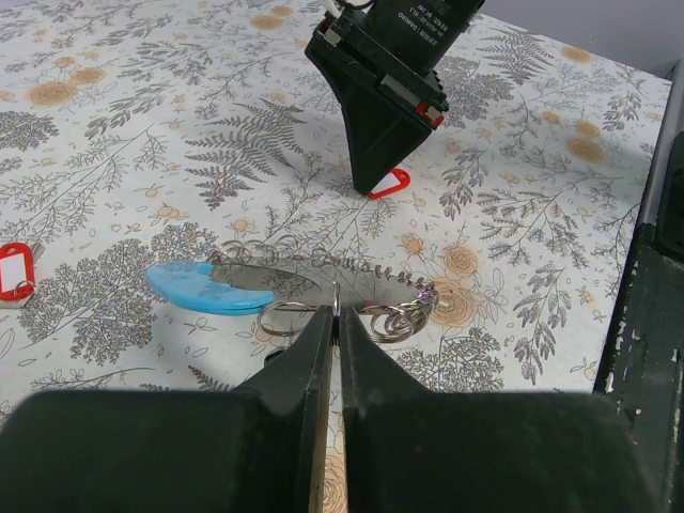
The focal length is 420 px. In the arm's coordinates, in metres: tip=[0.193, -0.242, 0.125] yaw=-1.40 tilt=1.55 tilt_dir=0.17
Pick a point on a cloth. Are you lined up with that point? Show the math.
Cloth: at (172, 128)
Spot straight below the gripper: (317, 419)
Error right in the picture ~ -0.143 m
Error up in the picture ~ 0.255 m
Picture right, in the arm's axes = (cos(yaw), sin(yaw)) = (cos(-1.40), sin(-1.40)) = (0.170, -0.985)
Picture up, in the arm's axes = (-sin(yaw), cos(yaw)) = (0.985, 0.170)
Move = error right * picture right + error up * picture up = -0.143 * (0.170, -0.985) + 0.255 * (0.985, 0.170) = (0.227, 0.184) m
Target = tip + move = (0.193, -0.242) + (0.227, 0.184) = (0.420, -0.058) m
Length of the move = sqrt(0.227**2 + 0.184**2) = 0.292 m
Lined up (within 0.02 m)? 0.292 >= 0.02, so no
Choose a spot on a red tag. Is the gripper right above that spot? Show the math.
Red tag: at (398, 182)
Spot straight below the gripper: (317, 419)
Error right in the picture ~ 0.062 m
Error up in the picture ~ 0.203 m
Picture right, in the arm's axes = (cos(yaw), sin(yaw)) = (cos(-1.40), sin(-1.40)) = (0.170, -0.985)
Picture up, in the arm's axes = (-sin(yaw), cos(yaw)) = (0.985, 0.170)
Move = error right * picture right + error up * picture up = 0.062 * (0.170, -0.985) + 0.203 * (0.985, 0.170) = (0.210, -0.027) m
Target = tip + move = (0.193, -0.242) + (0.210, -0.027) = (0.403, -0.269) m
Length of the move = sqrt(0.210**2 + (-0.027)**2) = 0.212 m
Lined up (within 0.02 m)? 0.212 >= 0.02, so no
